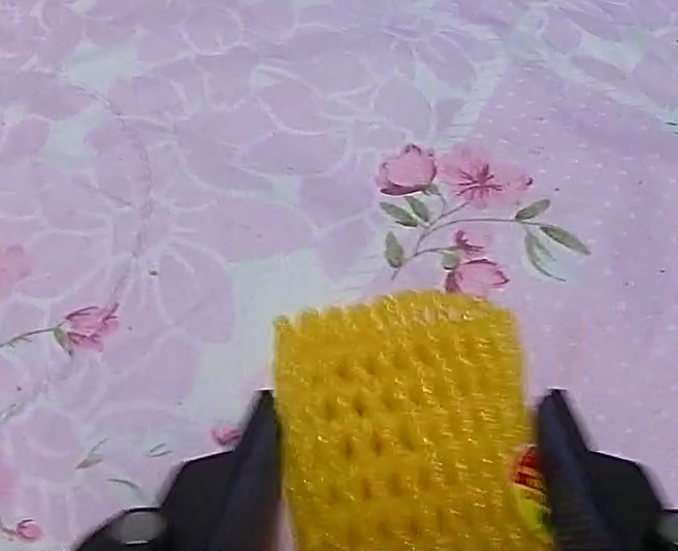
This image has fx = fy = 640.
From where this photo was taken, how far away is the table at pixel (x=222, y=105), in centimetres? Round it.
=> 17
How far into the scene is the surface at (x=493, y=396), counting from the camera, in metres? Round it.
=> 0.11
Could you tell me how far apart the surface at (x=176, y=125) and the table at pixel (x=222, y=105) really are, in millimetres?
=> 14
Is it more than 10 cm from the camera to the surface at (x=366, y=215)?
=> Yes
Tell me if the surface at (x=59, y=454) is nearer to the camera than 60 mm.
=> No
